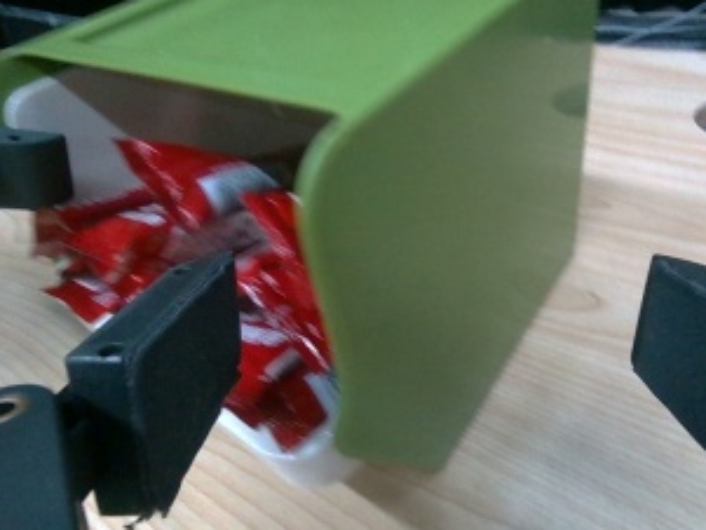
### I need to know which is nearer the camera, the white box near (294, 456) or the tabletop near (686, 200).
The white box.

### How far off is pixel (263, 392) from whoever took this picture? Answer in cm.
11.6 cm.

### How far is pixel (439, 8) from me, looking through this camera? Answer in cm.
11.9 cm.

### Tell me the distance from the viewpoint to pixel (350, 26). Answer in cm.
12.4 cm.

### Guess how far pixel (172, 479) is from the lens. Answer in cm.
7.1 cm.

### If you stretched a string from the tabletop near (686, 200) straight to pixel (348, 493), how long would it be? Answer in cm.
20.4 cm.

